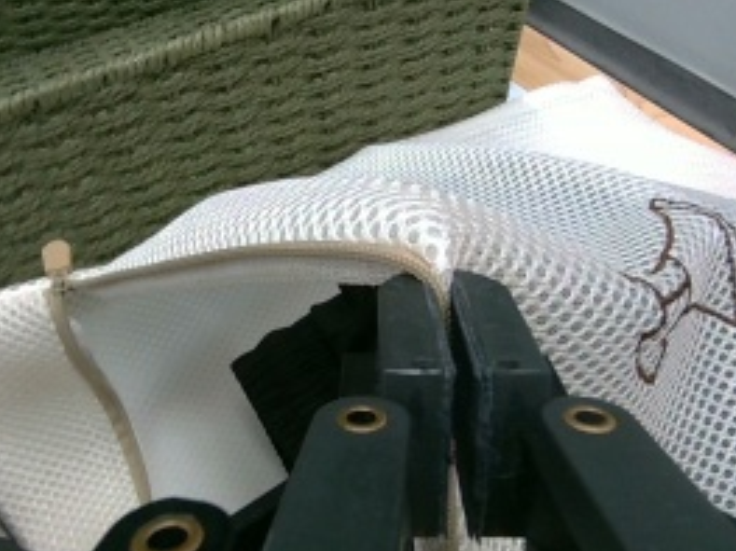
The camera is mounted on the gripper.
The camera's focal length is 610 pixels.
the point at column 608, row 29 distance from viewpoint - 1458 millimeters
the point at column 572, row 15 distance from viewpoint - 1519 millimeters
the point at column 608, row 46 camera depth - 1473 millimeters
the point at column 594, row 337 range from camera - 133 millimeters
depth at the point at column 412, row 222 - 119 millimeters
the point at column 326, row 9 observed depth - 278 millimeters
the point at column 99, row 79 z distance from camera - 240 millimeters
